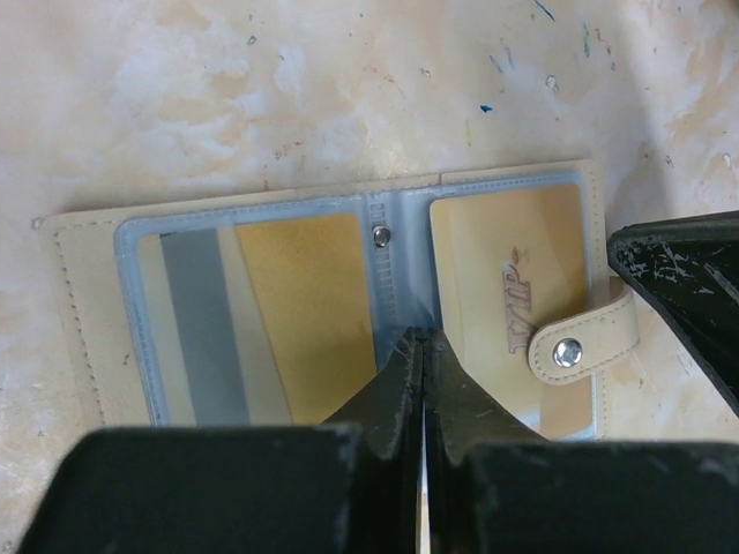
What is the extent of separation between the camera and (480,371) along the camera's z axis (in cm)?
15.6

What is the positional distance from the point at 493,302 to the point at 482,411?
0.074m

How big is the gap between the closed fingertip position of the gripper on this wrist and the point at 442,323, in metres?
0.008

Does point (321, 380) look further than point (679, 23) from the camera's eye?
No

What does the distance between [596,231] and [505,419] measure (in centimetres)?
10.6

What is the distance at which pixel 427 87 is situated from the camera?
0.146 m

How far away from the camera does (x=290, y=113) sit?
13.8 centimetres

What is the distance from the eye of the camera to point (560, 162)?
0.524ft

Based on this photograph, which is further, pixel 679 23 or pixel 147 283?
pixel 679 23

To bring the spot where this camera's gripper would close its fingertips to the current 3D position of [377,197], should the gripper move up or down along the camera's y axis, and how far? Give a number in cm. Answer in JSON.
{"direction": "up", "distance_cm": 4.2}

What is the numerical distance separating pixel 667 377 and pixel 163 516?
7.97 inches

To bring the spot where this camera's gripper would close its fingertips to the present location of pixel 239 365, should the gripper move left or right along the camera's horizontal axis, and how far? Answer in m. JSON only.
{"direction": "left", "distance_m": 0.051}

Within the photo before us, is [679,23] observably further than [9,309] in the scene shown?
Yes

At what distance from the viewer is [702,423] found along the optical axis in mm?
192

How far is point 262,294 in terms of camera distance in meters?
0.137

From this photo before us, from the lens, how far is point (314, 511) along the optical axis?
0.031 meters

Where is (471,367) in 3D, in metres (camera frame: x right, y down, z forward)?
(0.032, 0.029, 0.155)

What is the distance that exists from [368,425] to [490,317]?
0.276 ft

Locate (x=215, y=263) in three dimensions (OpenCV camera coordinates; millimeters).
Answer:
(-39, -3, 134)

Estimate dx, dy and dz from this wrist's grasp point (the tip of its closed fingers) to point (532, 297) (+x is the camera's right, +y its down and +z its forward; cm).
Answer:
(3.6, -1.3, 0.9)

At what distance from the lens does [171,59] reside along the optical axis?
130 millimetres

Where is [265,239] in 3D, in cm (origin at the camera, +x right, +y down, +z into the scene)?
(-2.7, -1.0, 13.7)

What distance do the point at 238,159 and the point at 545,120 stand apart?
96 millimetres

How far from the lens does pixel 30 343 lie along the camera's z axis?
130 millimetres

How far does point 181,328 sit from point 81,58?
0.225 ft
